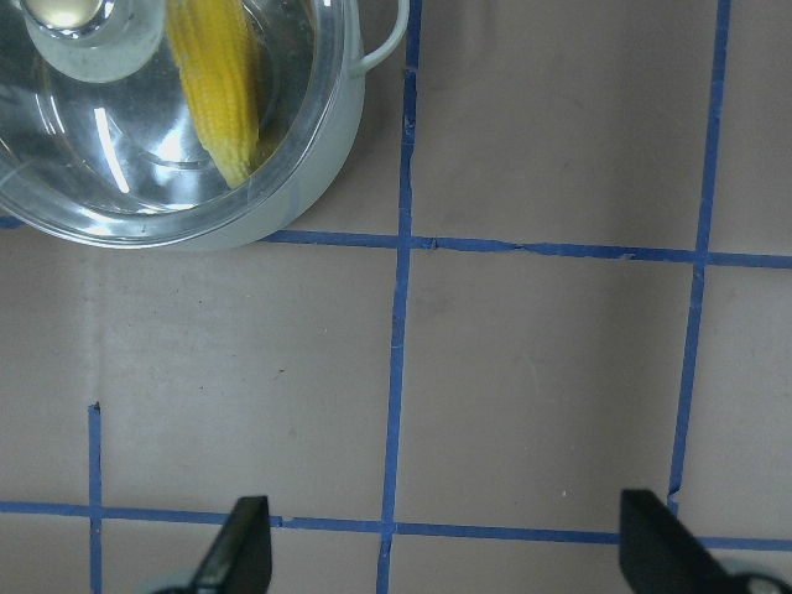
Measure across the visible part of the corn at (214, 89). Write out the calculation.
Actual size ≈ 5.1 cm
Opposite edges: (186, 98), (259, 77)
Size in the image = sqrt((259 - 186)^2 + (98 - 77)^2) = 76 px
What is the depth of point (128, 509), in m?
0.483
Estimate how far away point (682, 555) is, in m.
0.115
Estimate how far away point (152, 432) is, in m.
0.476
